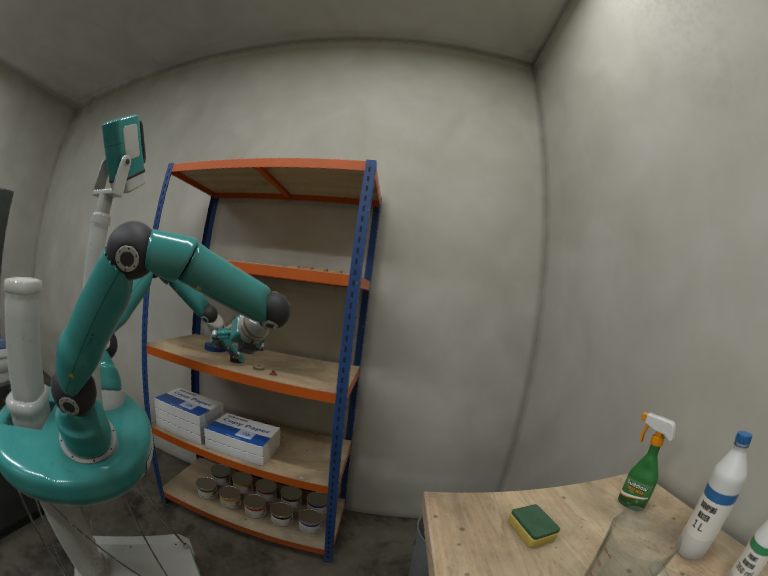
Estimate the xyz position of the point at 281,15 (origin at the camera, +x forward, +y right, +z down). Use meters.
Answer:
(1.257, -0.658, -1.751)

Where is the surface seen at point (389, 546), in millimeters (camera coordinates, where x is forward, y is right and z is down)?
(1146, 29, 1357)

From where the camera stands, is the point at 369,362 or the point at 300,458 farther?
the point at 369,362

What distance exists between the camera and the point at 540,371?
4.289ft

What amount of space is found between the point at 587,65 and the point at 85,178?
3750 mm

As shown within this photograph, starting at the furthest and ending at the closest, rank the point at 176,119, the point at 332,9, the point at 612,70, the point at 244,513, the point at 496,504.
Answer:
the point at 176,119 → the point at 332,9 → the point at 244,513 → the point at 612,70 → the point at 496,504

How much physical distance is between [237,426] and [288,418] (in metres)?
0.352

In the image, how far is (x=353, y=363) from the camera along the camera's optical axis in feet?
4.770

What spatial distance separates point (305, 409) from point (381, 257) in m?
0.895

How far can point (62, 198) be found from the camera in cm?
161.4

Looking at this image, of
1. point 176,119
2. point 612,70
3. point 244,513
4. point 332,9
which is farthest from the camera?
point 176,119

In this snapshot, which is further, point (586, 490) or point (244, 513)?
point (244, 513)

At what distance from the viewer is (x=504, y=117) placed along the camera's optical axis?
1.460 m

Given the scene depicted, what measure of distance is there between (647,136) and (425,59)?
56.37 inches

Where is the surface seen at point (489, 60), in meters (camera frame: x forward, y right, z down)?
(1.475, 0.697, -1.503)

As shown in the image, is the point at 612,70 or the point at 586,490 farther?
the point at 612,70

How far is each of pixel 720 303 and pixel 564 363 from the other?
2.583ft

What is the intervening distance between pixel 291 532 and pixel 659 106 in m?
2.274

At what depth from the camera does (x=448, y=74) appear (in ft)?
4.860

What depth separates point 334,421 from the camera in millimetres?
997

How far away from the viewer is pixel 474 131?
1.464 m

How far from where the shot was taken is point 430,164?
146.8 cm

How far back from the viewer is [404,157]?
147.5 cm
